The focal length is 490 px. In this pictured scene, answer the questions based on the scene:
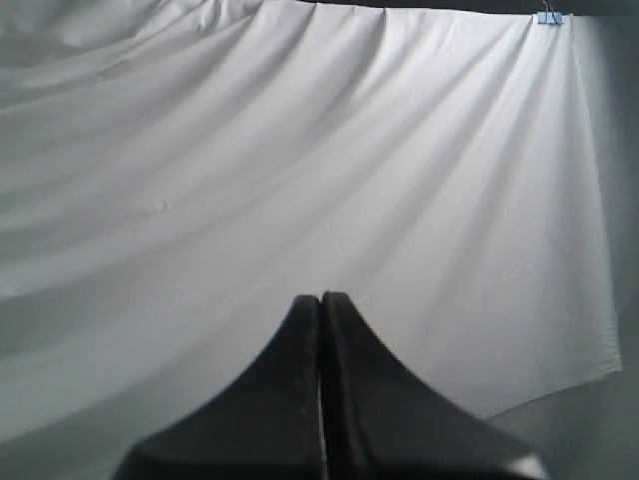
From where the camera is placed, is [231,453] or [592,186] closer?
[231,453]

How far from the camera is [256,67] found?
104.1 centimetres

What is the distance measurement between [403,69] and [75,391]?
2.971ft

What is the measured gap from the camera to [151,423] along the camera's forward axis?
91.6 centimetres

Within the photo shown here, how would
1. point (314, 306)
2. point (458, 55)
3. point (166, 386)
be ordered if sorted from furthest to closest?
point (458, 55)
point (166, 386)
point (314, 306)

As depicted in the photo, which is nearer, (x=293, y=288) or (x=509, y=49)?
(x=293, y=288)

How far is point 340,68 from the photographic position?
1054 mm

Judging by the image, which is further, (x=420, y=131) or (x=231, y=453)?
(x=420, y=131)

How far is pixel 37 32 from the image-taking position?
106.2 centimetres

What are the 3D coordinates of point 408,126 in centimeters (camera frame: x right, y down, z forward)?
(19.1, -19.1, 103.2)

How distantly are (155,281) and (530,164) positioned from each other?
78.0 cm

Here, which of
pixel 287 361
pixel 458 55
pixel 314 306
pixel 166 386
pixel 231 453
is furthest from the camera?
pixel 458 55

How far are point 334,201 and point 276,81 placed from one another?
283 mm

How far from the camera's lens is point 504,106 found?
1.073m

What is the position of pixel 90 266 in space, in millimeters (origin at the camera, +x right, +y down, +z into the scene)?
(-423, 90, 921)

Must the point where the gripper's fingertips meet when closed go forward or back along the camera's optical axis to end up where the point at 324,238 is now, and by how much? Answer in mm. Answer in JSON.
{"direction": "forward", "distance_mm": 830}

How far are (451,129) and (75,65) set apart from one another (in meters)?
0.794

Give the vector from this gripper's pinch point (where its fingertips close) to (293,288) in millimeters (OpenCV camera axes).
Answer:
(-49, 102, 813)

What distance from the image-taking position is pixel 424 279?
3.124 feet

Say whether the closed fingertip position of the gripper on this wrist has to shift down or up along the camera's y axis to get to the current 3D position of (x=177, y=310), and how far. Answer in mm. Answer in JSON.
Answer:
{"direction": "down", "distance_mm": 141}

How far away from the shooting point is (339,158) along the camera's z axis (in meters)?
0.987

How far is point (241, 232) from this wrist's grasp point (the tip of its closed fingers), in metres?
0.834

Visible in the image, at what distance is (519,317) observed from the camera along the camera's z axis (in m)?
0.949

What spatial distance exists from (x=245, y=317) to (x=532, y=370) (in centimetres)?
55.7

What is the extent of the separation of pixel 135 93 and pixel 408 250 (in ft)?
2.083

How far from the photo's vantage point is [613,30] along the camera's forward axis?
112.5cm

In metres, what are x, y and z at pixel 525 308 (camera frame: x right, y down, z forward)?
(0.399, 0.174, 0.950)
